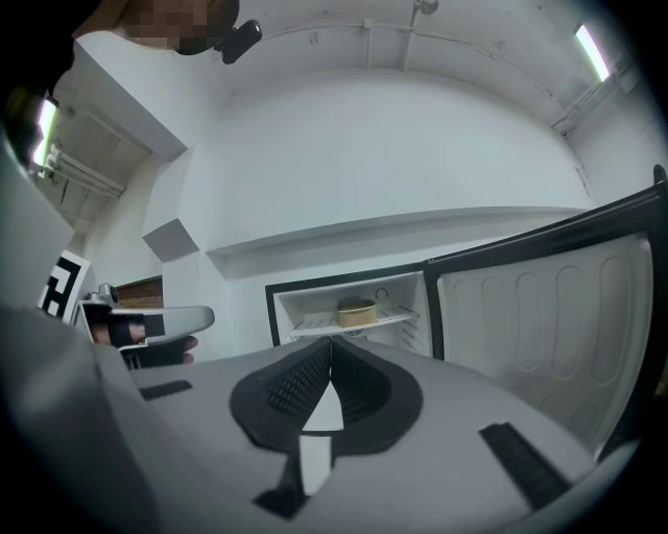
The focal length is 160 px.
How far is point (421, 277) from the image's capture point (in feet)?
1.170

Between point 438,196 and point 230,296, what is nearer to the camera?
point 438,196

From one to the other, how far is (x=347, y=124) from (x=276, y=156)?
449mm

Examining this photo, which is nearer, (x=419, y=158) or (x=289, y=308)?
(x=289, y=308)

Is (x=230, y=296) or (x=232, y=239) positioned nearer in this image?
(x=232, y=239)

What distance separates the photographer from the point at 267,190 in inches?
27.96

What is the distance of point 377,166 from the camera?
2.258 feet

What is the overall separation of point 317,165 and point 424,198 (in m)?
0.541

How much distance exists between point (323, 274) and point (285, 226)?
0.295m

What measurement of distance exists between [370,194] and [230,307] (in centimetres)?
96.6

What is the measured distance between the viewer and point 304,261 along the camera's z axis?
0.802 m

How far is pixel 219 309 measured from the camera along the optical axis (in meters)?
0.736

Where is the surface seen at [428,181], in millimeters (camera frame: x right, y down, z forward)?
(461, -407, 662)

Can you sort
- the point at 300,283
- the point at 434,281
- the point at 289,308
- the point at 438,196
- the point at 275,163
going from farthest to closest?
the point at 275,163 > the point at 438,196 > the point at 289,308 > the point at 300,283 > the point at 434,281

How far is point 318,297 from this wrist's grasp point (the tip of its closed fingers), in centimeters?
47.0

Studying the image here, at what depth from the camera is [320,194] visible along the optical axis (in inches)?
27.09

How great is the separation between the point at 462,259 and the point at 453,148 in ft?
3.078

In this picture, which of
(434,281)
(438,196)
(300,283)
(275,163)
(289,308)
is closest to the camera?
(434,281)

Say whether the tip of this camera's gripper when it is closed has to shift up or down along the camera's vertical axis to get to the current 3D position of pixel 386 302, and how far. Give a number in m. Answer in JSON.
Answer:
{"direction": "down", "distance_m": 0.088}

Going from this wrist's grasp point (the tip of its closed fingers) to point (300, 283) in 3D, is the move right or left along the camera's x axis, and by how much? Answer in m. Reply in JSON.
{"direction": "left", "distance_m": 0.079}

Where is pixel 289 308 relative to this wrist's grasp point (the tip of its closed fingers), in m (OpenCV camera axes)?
(-0.125, 0.075, 0.332)

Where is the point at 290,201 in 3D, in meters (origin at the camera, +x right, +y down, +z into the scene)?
(-0.207, -0.291, 0.694)

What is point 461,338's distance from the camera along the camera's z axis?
23.1cm

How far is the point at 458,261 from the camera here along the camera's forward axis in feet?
0.797

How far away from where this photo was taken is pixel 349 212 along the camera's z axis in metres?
0.668

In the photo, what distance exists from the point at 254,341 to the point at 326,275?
55.2cm

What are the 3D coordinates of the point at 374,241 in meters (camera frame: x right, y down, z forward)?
(0.200, -0.116, 0.789)
